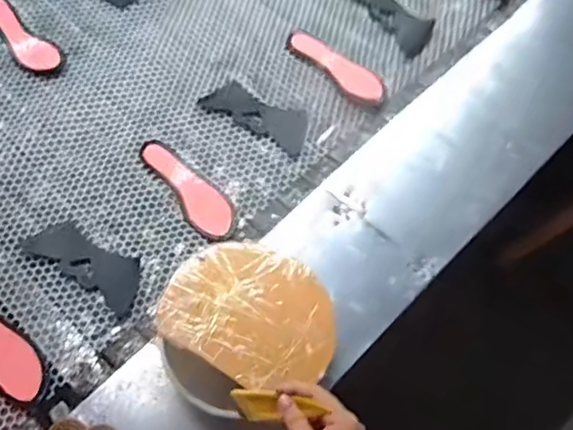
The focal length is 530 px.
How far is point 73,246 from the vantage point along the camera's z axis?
834 mm

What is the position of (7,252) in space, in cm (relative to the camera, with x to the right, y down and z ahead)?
(-46.1, 6.0, 81.8)

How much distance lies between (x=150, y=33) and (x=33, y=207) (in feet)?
1.466

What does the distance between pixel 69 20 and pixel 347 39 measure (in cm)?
55.9

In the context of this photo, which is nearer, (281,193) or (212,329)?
(212,329)

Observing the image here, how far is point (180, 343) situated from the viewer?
2.235 feet

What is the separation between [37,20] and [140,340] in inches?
27.88

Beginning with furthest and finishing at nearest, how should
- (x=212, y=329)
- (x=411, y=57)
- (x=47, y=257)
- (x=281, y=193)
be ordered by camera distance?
(x=411, y=57) → (x=281, y=193) → (x=47, y=257) → (x=212, y=329)

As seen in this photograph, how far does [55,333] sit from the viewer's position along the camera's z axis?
75.9cm

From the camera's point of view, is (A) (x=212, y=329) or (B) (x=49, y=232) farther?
(B) (x=49, y=232)

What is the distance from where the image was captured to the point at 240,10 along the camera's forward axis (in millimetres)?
1143

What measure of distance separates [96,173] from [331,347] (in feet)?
1.684

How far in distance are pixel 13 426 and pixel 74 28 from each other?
2.562 ft

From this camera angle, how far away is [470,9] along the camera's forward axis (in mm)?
1186

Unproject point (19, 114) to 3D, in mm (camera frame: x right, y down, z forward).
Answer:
(-501, -188, 960)

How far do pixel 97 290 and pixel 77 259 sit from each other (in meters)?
0.065

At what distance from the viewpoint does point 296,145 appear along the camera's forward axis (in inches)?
38.80

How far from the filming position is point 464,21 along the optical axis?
116.7cm

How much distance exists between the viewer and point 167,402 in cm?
67.5

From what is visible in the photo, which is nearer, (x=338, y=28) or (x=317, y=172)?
(x=317, y=172)

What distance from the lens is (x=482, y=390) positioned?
56.57 inches

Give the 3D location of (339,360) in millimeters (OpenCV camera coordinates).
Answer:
(76, 216, 775)

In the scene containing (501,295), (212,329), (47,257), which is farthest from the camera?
(501,295)
